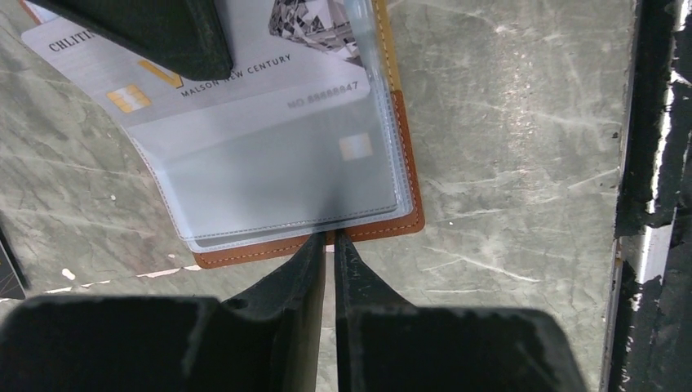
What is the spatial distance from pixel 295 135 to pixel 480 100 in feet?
0.216

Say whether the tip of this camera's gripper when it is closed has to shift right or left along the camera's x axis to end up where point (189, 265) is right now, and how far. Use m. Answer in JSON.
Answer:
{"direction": "left", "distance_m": 0.069}

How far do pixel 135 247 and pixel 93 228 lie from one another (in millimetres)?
20

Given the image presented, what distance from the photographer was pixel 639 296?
0.516 feet

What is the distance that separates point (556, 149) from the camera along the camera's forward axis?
0.424 ft

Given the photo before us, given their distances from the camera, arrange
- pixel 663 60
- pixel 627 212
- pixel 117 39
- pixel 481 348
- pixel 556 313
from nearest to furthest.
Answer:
pixel 481 348 < pixel 117 39 < pixel 663 60 < pixel 627 212 < pixel 556 313

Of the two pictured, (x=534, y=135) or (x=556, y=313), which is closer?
(x=534, y=135)

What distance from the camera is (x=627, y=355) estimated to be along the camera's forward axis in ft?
0.573

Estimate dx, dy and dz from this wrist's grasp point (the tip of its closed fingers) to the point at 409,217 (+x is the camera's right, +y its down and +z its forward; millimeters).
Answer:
(31, -10, -11)

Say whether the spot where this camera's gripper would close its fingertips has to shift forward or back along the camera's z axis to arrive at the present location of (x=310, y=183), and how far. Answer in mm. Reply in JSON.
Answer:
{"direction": "back", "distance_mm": 18}

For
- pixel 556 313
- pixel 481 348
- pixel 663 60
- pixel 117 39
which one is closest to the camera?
pixel 481 348

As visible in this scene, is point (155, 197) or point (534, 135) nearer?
point (534, 135)

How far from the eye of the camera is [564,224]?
144 millimetres

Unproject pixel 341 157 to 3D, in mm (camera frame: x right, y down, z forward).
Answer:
(-1, -15, 126)

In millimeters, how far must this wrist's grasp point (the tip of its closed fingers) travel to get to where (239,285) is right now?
57

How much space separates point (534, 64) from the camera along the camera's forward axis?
4.58 inches

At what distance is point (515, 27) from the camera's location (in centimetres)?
11.2

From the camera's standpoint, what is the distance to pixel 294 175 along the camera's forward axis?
130mm

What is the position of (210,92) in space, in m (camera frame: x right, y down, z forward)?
(-0.045, -0.035, 0.118)

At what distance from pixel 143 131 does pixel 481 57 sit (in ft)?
0.394

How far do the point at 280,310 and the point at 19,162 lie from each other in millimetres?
154

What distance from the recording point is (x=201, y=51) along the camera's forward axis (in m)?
0.095

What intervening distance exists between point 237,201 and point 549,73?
12.0 cm

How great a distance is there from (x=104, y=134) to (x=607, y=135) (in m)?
0.192

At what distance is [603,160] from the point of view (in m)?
0.130

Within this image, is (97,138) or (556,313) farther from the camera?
(556,313)

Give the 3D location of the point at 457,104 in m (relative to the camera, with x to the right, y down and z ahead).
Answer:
(0.040, -0.033, 0.125)
